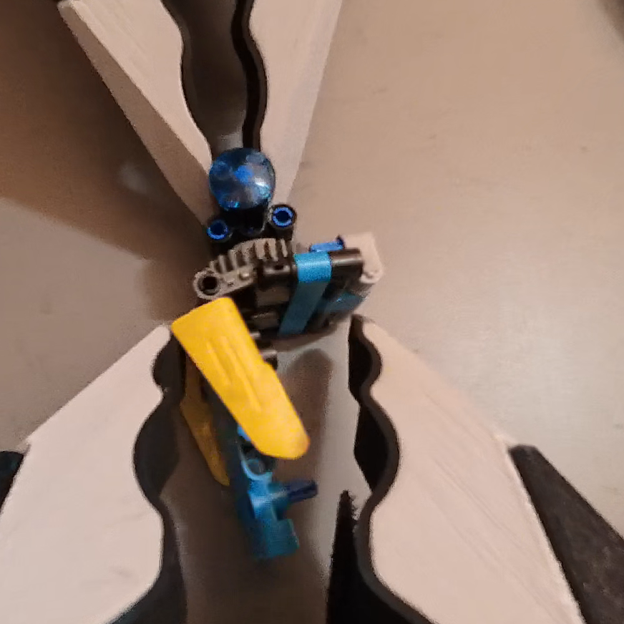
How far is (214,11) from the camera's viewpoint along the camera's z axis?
207mm

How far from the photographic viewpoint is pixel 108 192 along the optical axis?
0.177 metres

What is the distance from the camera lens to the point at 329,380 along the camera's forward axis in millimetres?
165

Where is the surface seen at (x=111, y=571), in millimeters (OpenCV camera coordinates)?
(-26, 33, 68)

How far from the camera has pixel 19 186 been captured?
17.3 centimetres

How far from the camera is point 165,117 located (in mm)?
140

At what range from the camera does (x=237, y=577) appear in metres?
0.141

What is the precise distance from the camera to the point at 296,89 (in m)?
0.146

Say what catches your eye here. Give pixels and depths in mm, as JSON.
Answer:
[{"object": "dome", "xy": [242, 181], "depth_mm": 138}, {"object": "yellow panel", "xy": [242, 382], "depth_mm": 118}, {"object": "blue beam", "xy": [265, 508], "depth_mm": 117}]

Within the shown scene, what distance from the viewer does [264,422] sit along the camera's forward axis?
0.380 feet

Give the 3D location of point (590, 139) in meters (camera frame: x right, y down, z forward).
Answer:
(0.092, -0.055, 0.209)
